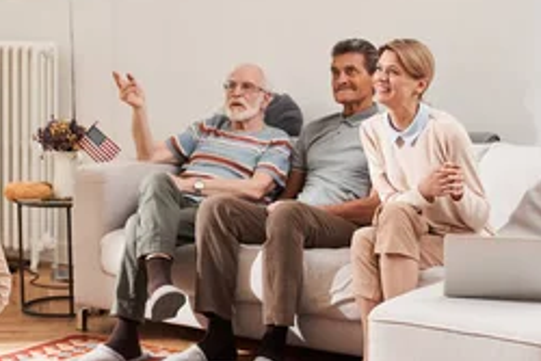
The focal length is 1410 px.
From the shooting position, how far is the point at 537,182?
4407 mm

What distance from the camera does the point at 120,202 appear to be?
4.87 m

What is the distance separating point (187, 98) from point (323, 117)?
2.70 feet

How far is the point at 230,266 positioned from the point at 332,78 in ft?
2.87

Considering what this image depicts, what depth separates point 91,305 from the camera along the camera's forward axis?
4.91 meters

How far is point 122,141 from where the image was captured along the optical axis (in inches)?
227

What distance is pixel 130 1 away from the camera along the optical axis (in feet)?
18.7

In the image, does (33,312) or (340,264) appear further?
(33,312)

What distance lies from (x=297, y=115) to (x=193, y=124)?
0.38 metres

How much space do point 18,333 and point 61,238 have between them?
0.95 metres

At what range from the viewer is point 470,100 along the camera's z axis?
4.92 m

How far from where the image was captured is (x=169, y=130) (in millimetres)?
5621

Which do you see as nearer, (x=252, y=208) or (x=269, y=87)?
(x=252, y=208)

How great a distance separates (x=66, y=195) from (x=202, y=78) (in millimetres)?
754

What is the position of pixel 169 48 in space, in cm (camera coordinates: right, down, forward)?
(-40, -53, 560)

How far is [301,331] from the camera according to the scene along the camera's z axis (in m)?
4.40

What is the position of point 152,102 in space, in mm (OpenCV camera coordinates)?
(-476, -315, 5671)

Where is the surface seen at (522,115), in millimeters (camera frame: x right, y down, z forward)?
(847, -220, 4846)

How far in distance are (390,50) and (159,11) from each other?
1703 millimetres

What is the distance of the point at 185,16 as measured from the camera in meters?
5.55

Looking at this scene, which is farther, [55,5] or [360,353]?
[55,5]
